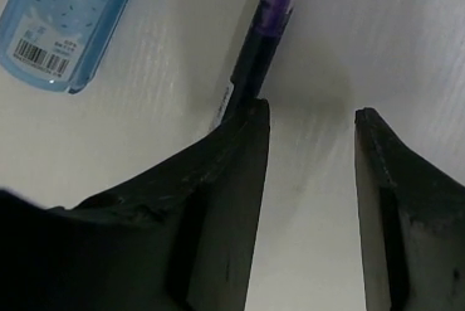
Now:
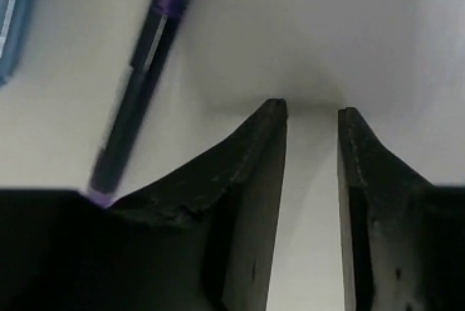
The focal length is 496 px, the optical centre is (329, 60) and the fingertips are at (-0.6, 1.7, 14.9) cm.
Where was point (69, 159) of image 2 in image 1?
[127, 159]
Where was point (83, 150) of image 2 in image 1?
[143, 151]
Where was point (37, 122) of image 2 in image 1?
[108, 122]
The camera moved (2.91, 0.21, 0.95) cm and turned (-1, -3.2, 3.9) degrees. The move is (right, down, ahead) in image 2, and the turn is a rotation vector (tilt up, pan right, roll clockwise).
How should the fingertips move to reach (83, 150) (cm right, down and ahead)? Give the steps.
Match in image 1: (143, 151)
Lens distortion: small
Without the rotation = (143, 151) rotated by (1, 3.2, -3.9) degrees = (181, 152)
Disparity in x = 181 - 83 = 98 px
Pixels from centre = 181 - 329 = -148 px
Depth = (focal length * move right - pixels from centre * move ahead) / disparity = (496 * 2.91 - (-148) * 0.95) / 98 = (1443.36 - (-140.6)) / 98 = 1583.96 / 98 = 16.2 cm
Right of the camera = (x - centre x) * depth / focal length = (83 - 329) * 16.2 / 496 = -8.0 cm
Down from the camera = (y - centre y) * depth / focal length = (150 - 60) * 16.2 / 496 = 2.9 cm
Offset = (right, down, depth) - fingertips = (-8.0, 2.9, 16.2) - (-0.6, 1.7, 14.9) = (-7.4, 1.2, 1.3) cm
Would the fingertips close on that exact spot? no
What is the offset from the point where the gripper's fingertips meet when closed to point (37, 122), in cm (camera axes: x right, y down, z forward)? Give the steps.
Match in image 1: (108, 122)
Lens distortion: small
Without the rotation = (108, 122) rotated by (1, 3.2, -3.9) degrees = (145, 126)
Disparity in x = 145 - 37 = 108 px
Pixels from centre = 145 - 329 = -184 px
Depth = (focal length * move right - pixels from centre * move ahead) / disparity = (496 * 2.91 - (-184) * 0.95) / 108 = (1443.36 - (-174.8)) / 108 = 1618.16 / 108 = 15.0 cm
Right of the camera ≈ -9.0 cm
Down from the camera ≈ 1.9 cm
Offset = (right, down, depth) - fingertips = (-9.0, 1.9, 15.0) - (-0.6, 1.7, 14.9) = (-8.4, 0.2, 0.1) cm
Would the fingertips close on that exact spot? no
